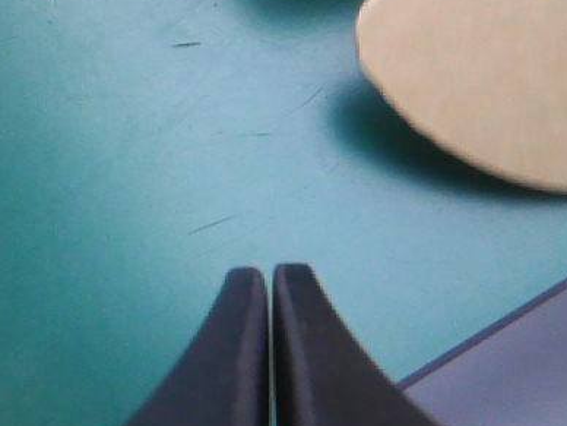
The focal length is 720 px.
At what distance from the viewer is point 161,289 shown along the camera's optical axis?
0.227 meters

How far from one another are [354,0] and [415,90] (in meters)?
0.053

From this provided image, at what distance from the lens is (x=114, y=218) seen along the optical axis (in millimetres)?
230

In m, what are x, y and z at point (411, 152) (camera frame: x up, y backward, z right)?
(0.020, -0.242, 0.043)

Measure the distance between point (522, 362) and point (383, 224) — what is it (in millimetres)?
59

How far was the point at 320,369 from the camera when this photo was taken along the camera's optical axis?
0.285 feet

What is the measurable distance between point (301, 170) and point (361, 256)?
0.034 metres

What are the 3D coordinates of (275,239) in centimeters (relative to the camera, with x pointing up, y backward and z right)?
(-0.8, -23.3, -0.3)

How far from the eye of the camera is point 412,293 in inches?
9.15

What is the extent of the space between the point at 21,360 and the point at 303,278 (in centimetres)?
13.9

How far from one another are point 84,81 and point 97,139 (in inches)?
0.84

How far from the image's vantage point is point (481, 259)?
236 mm

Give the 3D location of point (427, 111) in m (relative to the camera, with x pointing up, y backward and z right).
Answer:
(0.031, -0.221, 0.044)

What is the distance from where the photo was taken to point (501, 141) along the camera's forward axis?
0.738 feet

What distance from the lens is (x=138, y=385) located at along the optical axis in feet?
0.726

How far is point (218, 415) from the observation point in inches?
3.06

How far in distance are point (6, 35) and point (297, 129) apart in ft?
0.341

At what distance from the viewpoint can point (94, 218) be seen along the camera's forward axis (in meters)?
0.230
